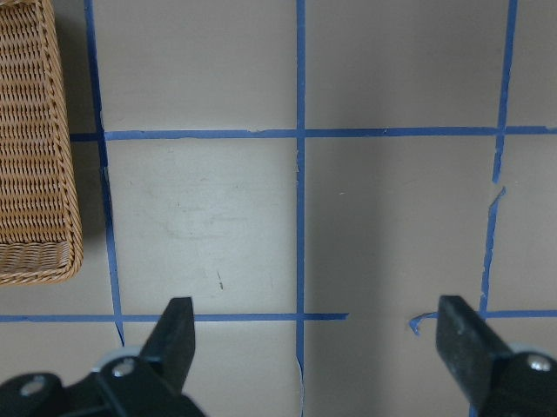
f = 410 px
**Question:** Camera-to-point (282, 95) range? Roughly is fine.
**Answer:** ~48 cm

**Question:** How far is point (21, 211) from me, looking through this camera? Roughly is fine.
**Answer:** ~49 cm

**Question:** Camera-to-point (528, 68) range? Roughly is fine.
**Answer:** ~47 cm

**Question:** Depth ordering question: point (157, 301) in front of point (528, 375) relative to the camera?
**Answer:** No

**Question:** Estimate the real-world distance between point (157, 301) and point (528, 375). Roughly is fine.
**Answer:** ~50 cm

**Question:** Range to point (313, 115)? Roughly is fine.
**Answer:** ~48 cm

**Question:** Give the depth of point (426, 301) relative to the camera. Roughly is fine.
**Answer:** ~53 cm

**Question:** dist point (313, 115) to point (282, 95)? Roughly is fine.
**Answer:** ~4 cm

